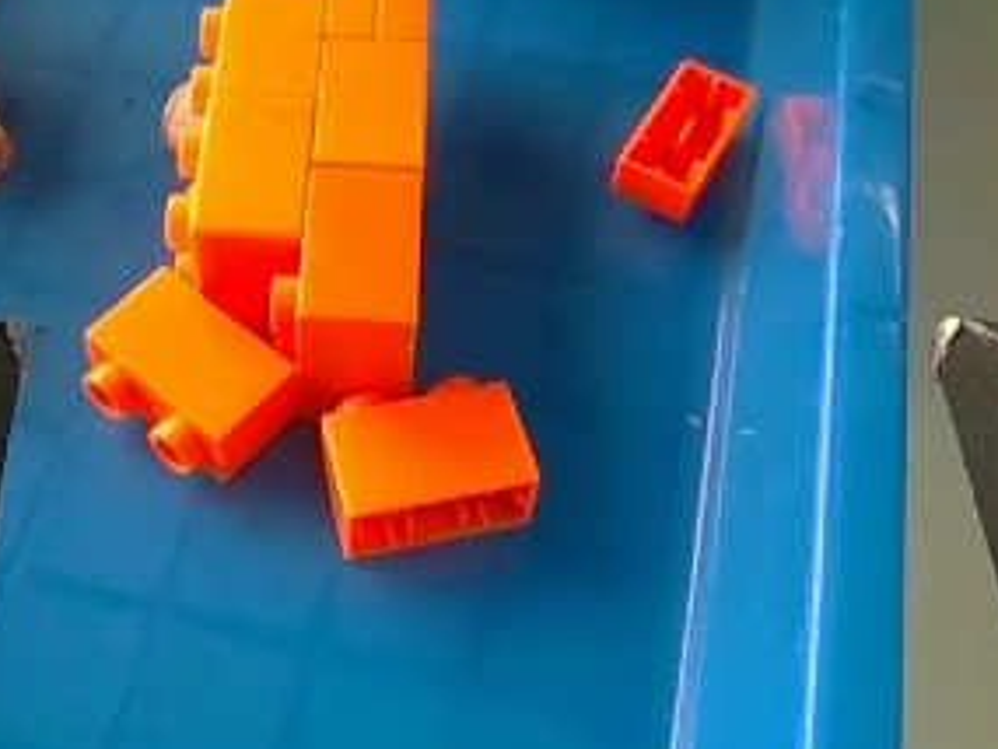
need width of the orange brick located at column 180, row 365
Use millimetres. approx. 20mm
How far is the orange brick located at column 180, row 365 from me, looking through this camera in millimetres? approx. 214mm
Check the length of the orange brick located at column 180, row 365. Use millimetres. approx. 32mm
